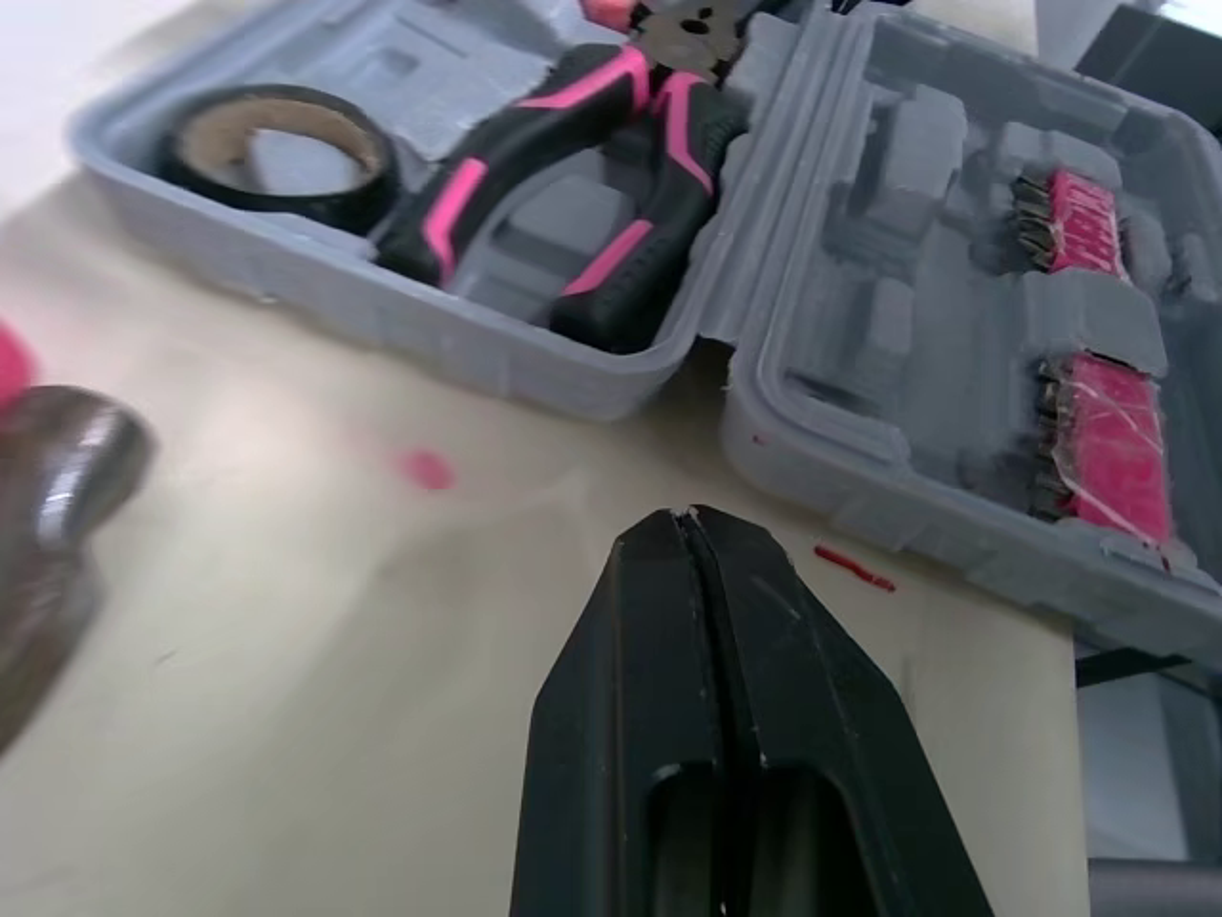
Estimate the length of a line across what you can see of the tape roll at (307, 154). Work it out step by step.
Physical size ≈ 4.4 cm
Edges: (170, 126), (398, 174)
Size in pixels = √((398 − 170)² + (174 − 126)²) = 233 px
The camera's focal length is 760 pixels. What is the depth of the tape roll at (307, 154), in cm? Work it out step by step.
Distance from the camera = focal length × physical size / size in pixels = 760 × 4.4 / 233 = 14.4 cm
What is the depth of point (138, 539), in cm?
12.0
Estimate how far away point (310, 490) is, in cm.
13.3
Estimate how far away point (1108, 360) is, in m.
0.161
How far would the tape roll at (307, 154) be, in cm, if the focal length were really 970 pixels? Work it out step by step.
Distance from the camera = focal length × physical size / size in pixels = 970 × 4.4 / 233 = 18.3 cm
